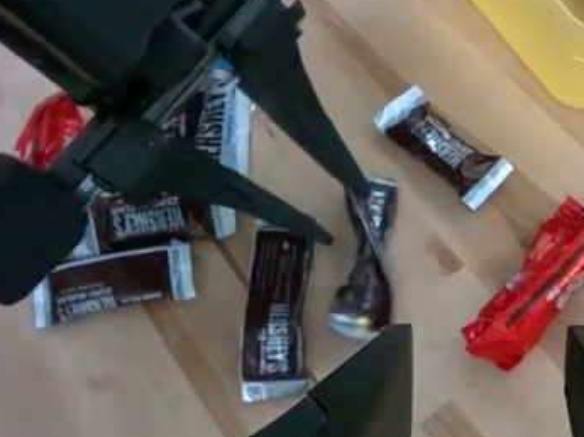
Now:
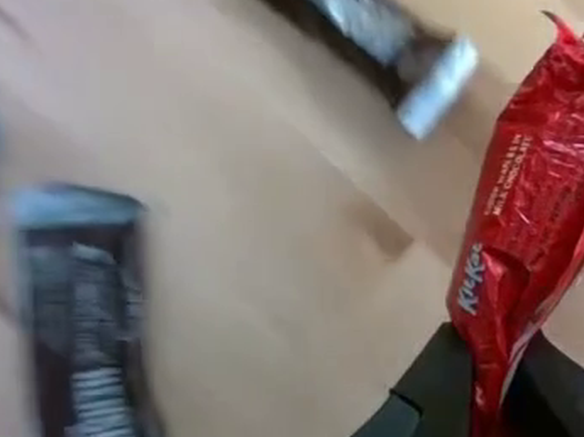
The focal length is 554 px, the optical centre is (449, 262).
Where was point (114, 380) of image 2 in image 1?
[286, 309]
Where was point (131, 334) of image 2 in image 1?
[300, 289]
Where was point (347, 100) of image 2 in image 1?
[437, 186]
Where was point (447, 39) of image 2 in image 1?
[496, 159]
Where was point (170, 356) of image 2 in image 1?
[315, 311]
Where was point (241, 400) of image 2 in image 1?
[348, 341]
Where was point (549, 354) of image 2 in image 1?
on the gripper
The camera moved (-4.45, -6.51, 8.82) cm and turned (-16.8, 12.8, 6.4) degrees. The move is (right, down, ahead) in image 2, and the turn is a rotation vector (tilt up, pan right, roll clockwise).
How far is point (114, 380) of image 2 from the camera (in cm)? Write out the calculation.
In image 1: (286, 309)
Lens distortion: small
Without the rotation = (286, 309) rotated by (16.8, -12.8, -6.4) degrees = (133, 169)
Parallax in y = 169 - 380 = -211 px
Pixels from centre = 169 - 262 = -93 px
Depth = (focal length · move down - pixels from centre · move ahead) / parallax = (554 · (-6.51) - (-93) · 8.82) / (-211) = (-3606.54 - (-820.26)) / (-211) = -2786.28 / (-211) = 13.2 cm
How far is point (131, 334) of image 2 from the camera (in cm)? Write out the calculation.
In image 1: (300, 289)
Lens distortion: small
Without the rotation = (300, 289) rotated by (16.8, -12.8, -6.4) degrees = (144, 145)
Parallax in y = 145 - 334 = -189 px
Pixels from centre = 145 - 262 = -117 px
Depth = (focal length · move down - pixels from centre · move ahead) / parallax = (554 · (-6.51) - (-117) · 8.82) / (-189) = (-3606.54 - (-1031.94)) / (-189) = -2574.6 / (-189) = 13.6 cm
